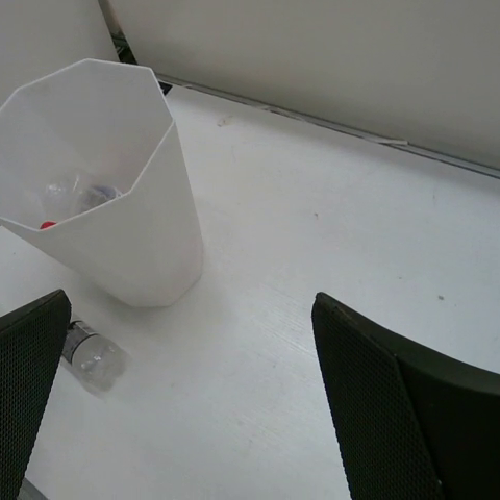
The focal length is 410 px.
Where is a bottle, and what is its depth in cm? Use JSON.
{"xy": [96, 358], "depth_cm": 53.5}
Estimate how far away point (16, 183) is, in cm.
46.9
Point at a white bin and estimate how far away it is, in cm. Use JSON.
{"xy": [96, 117], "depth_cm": 50.1}
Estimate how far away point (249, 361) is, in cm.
54.8
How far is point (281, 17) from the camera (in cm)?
59.6
